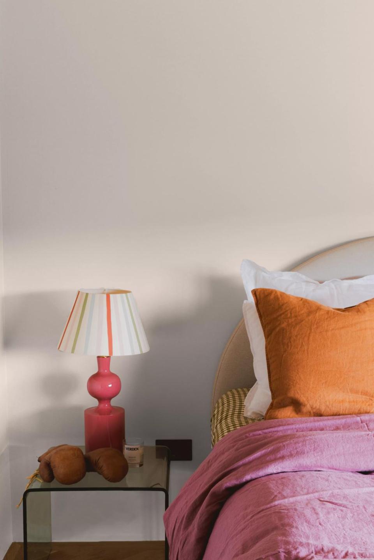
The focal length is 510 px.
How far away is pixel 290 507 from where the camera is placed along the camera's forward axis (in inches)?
38.9

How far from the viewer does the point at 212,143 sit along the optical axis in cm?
201

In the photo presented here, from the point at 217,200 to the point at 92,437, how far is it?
3.32 ft

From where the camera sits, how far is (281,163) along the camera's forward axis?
6.64ft

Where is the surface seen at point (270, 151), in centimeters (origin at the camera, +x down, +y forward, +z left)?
(-51, 202, -33)

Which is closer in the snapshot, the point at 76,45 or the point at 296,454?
the point at 296,454

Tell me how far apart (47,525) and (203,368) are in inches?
34.3

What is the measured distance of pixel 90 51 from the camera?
197cm

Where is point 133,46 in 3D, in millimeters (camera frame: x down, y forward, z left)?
(-899, 1966, 206)

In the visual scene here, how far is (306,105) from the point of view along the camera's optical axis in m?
2.01

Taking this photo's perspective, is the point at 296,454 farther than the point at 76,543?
No

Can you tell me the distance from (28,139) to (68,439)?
1.21 m

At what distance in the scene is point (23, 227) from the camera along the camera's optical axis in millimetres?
2023

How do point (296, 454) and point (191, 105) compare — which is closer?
point (296, 454)

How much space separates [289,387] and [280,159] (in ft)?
3.16

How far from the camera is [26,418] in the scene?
81.3 inches

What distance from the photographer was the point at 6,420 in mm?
2055

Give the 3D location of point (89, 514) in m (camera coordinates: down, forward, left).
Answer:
(0.95, 2.07, 0.40)

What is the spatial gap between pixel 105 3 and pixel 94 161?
59 centimetres

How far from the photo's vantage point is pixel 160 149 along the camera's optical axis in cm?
201

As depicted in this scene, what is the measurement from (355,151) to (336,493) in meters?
1.42
